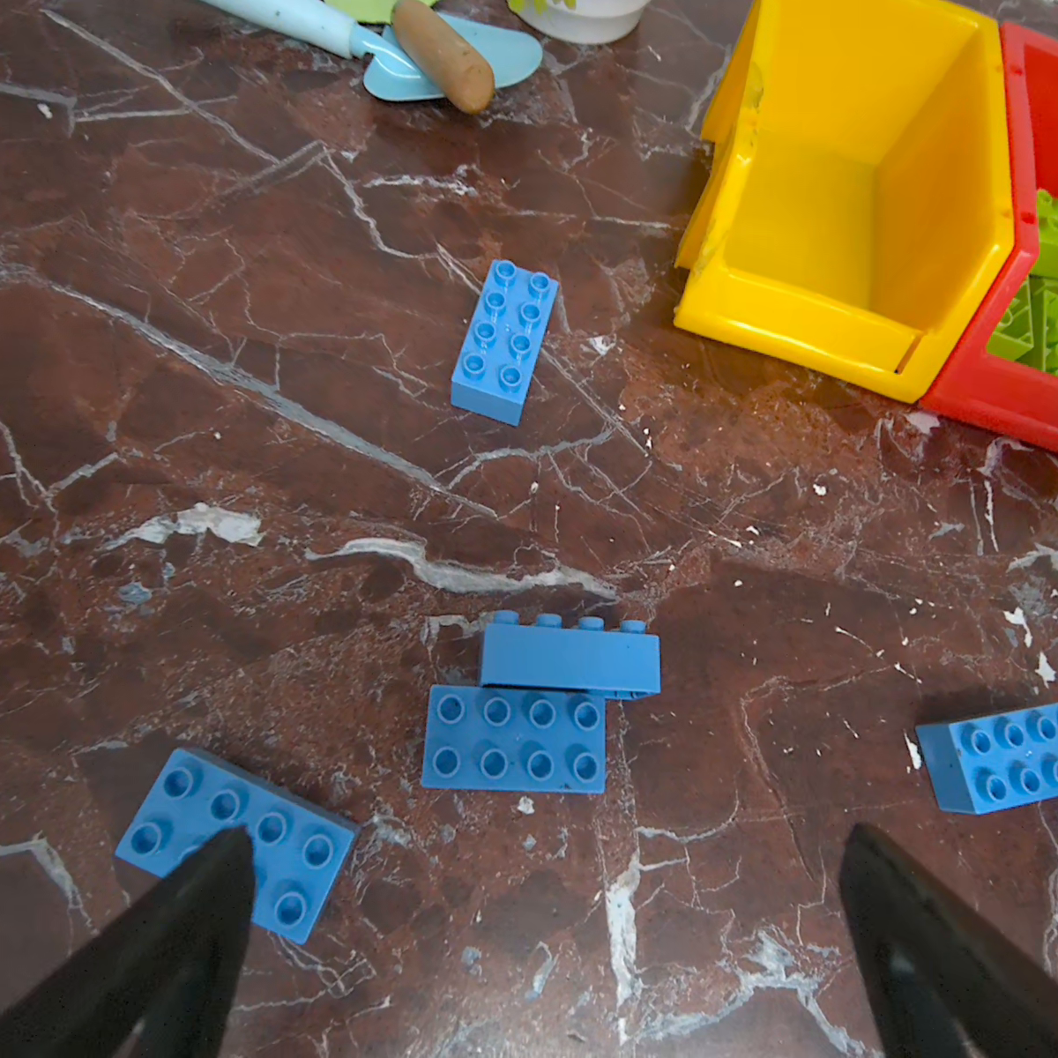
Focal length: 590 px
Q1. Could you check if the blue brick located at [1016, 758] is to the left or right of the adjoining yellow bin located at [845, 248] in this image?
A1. Right

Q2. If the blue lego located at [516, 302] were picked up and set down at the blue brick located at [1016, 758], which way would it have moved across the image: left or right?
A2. Right

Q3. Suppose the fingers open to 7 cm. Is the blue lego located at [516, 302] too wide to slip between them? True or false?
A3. False

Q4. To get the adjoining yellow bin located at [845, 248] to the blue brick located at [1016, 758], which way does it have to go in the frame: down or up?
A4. Down

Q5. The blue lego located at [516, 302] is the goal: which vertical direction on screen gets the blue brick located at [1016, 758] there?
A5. Up

